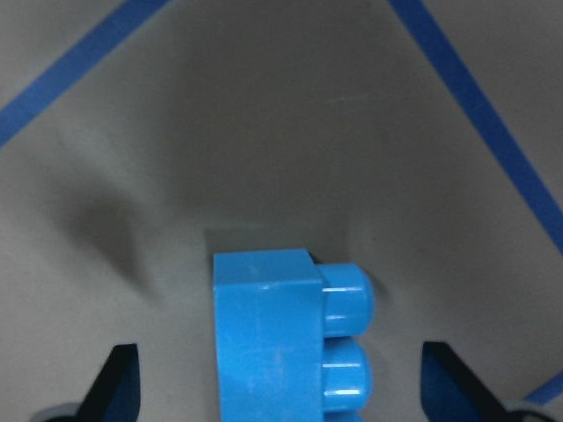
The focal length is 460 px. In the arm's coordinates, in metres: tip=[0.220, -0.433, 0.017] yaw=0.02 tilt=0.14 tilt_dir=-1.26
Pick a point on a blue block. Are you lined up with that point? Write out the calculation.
Blue block: at (290, 312)
Going straight down, the gripper lands at: (282, 349)
Offset right in the picture ~ 0.002 m
Offset up in the picture ~ 0.019 m
Picture right, in the arm's axes = (cos(yaw), sin(yaw)) = (cos(0.02), sin(0.02)) = (1.000, 0.020)
Picture up, in the arm's axes = (-sin(yaw), cos(yaw)) = (-0.020, 1.000)
Move = offset right * picture right + offset up * picture up = 0.002 * (1.000, 0.020) + 0.019 * (-0.020, 1.000) = (0.002, 0.019) m
Target = tip + move = (0.220, -0.433) + (0.002, 0.019) = (0.222, -0.414) m
Length of the move = sqrt(0.002**2 + 0.019**2) = 0.019 m
Lined up (within 0.02 m)? 0.019 < 0.02, so yes
